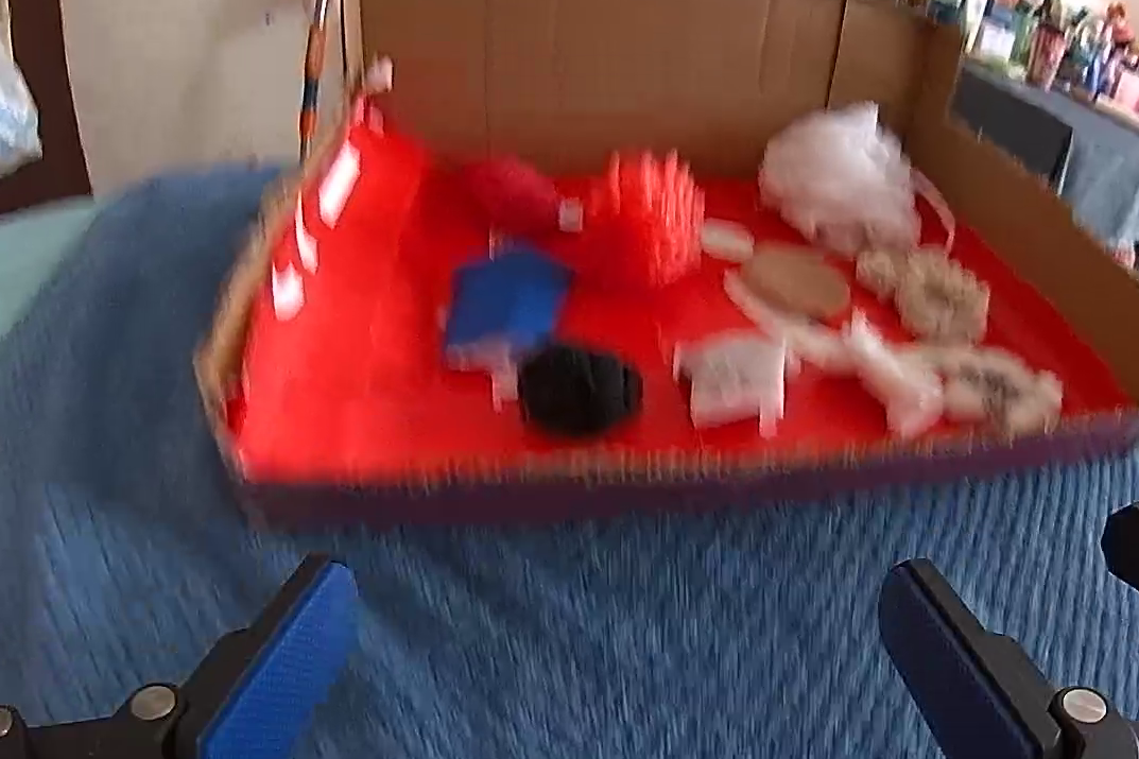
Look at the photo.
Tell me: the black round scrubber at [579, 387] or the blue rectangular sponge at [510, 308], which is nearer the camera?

The black round scrubber.

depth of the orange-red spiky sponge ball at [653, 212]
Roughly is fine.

10 in.

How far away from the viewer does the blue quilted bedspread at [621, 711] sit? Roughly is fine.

6 in.

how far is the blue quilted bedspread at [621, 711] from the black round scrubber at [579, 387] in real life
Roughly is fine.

4 in.

